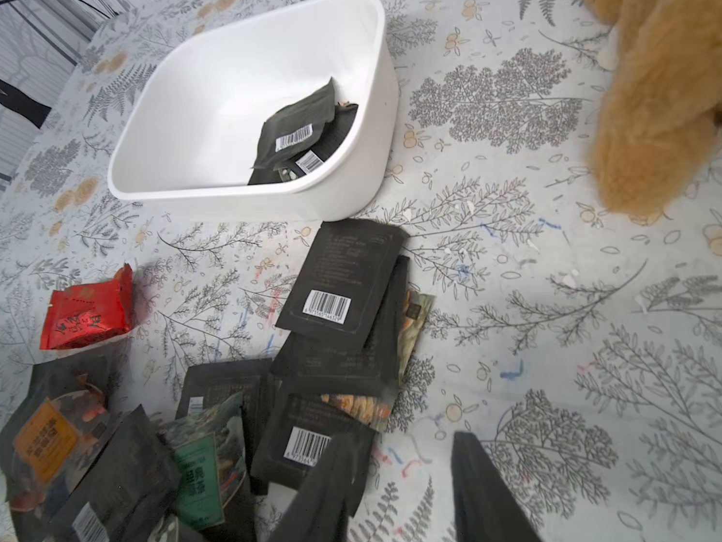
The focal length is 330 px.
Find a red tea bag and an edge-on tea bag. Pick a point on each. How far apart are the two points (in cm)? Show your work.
Red tea bag: pixel (88, 316), depth ≈ 28.3 cm
Edge-on tea bag: pixel (292, 130), depth ≈ 28.6 cm
Offset across the image ≈ 23.3 cm
Depth offset = 28.6 - 28.3 = 0.3 cm
Distance = √(offset across the image² + depth offset²) = √(23.3² + 0.3²) = 23.3 cm
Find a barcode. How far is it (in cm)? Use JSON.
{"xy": [327, 306], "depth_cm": 22.0}
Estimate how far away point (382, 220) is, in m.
0.247
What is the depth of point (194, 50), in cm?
31.0
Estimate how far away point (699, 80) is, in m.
0.122
